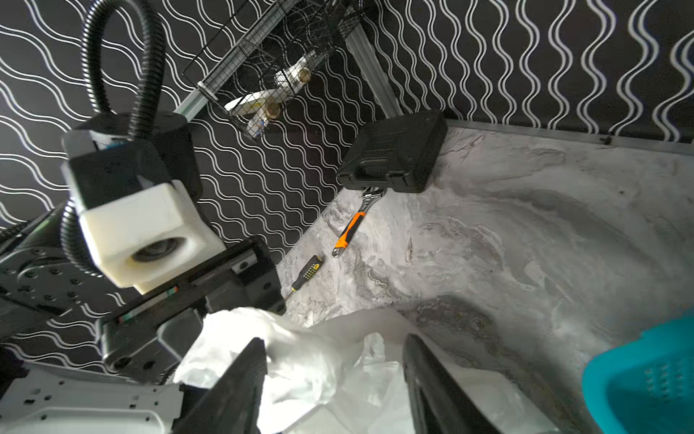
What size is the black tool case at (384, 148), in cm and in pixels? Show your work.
True span ≈ 22.4 cm
Edges: (351, 147), (438, 152)
Span in pixels = √((438 − 351)² + (152 − 147)²) = 87 px
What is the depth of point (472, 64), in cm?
47.9
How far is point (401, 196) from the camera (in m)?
0.55
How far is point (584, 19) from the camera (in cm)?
32.3
